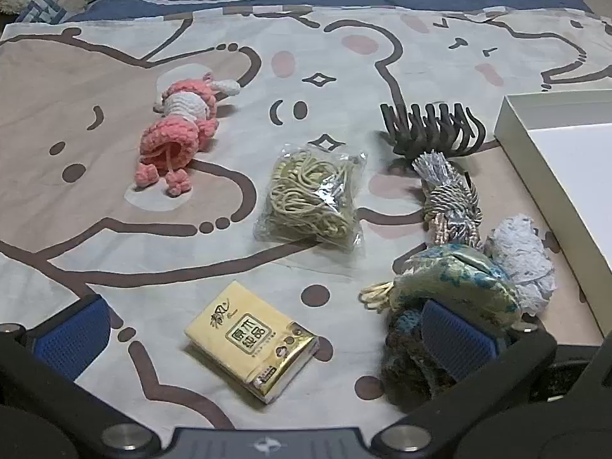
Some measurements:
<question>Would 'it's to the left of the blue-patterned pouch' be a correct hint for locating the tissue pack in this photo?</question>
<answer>yes</answer>
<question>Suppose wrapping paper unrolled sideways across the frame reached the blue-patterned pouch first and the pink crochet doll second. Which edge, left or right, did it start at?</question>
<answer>right</answer>
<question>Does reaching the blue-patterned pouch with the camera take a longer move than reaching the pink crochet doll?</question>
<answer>no</answer>
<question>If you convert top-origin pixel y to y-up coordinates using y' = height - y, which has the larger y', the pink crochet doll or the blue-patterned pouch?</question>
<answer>the pink crochet doll</answer>
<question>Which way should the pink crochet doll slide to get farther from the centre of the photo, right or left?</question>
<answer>left</answer>
